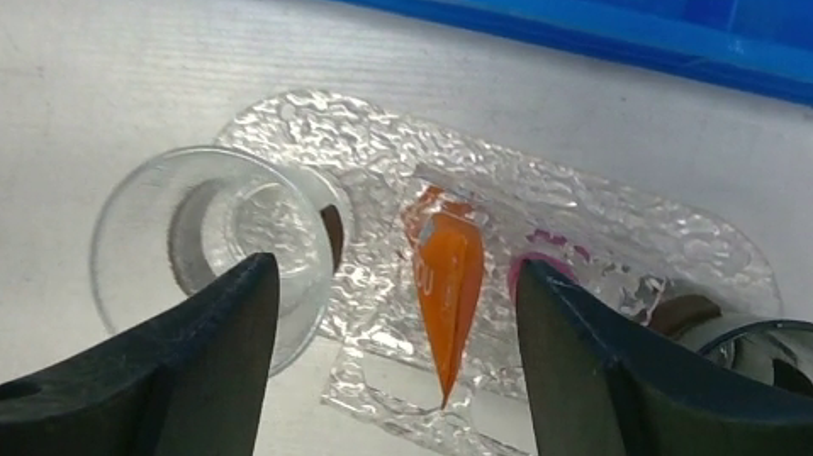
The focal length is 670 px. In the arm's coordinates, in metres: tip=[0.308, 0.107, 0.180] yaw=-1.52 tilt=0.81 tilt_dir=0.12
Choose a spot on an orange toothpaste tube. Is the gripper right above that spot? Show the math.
Orange toothpaste tube: at (448, 277)
Going straight down, the gripper lands at: (424, 205)
Offset right in the image ≈ 0.012 m
Offset up in the image ≈ -0.011 m
Image right, in the arm's axes = (cos(yaw), sin(yaw)) = (cos(-1.52), sin(-1.52)) = (0.051, -0.999)
Image up, in the arm's axes = (-sin(yaw), cos(yaw)) = (0.999, 0.051)
Move = offset right * image right + offset up * image up = 0.012 * (0.051, -0.999) + (-0.011) * (0.999, 0.051) = (-0.010, -0.013) m
New position = tip + move = (0.308, 0.107) + (-0.010, -0.013) = (0.298, 0.094) m
Distance to move = sqrt((-0.010)^2 + (-0.013)^2) = 0.016 m
Lined up (within 0.02 m)? 0.016 < 0.02, so yes
